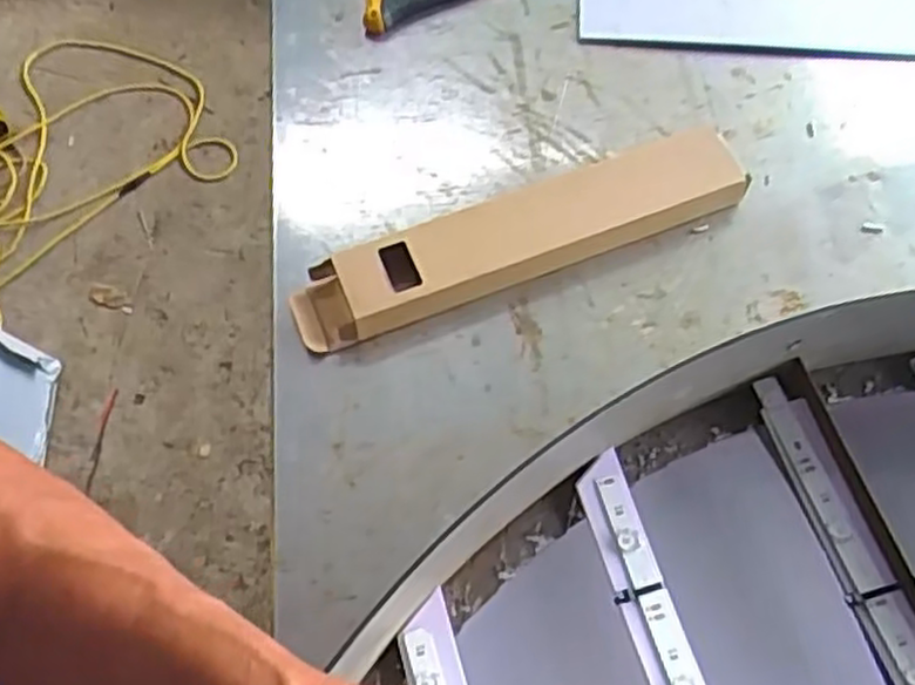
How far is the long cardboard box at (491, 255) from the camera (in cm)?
64.4
